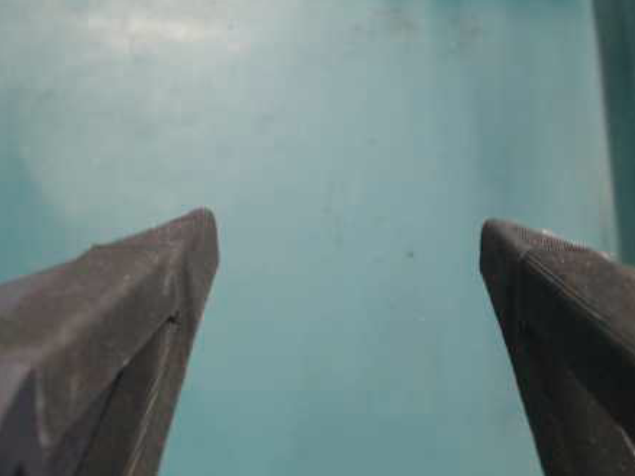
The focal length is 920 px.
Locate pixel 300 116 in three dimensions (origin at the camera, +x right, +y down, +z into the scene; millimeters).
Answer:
(-7, -48, 364)

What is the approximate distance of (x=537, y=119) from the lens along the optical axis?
14.38 inches

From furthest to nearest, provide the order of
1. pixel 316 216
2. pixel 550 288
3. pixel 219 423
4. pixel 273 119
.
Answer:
pixel 273 119 → pixel 316 216 → pixel 219 423 → pixel 550 288

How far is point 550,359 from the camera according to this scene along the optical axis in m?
0.137

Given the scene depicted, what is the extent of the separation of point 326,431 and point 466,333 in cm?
5.9

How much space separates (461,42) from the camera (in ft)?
1.275

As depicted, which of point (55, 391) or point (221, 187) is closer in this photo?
point (55, 391)

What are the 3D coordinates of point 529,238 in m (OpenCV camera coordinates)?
(0.034, 0.000, 0.148)

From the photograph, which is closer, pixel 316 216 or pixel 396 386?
pixel 396 386

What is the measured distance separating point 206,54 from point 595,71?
0.531 ft

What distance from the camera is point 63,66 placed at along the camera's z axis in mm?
377

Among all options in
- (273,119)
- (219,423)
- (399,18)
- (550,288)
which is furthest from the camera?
(399,18)

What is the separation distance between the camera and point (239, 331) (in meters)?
0.311

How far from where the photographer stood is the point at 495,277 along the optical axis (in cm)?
16.5

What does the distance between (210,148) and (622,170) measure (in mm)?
158

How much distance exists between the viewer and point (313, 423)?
0.963 ft

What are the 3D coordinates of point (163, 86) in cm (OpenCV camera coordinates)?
(-6.2, -6.1, 37.1)

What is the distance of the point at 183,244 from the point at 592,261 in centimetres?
6.2

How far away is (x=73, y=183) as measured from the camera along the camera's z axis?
34.3 centimetres

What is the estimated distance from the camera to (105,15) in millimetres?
393

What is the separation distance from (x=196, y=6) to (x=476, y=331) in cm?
18.9

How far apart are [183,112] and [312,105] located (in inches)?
2.02

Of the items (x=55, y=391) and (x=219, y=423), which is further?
(x=219, y=423)
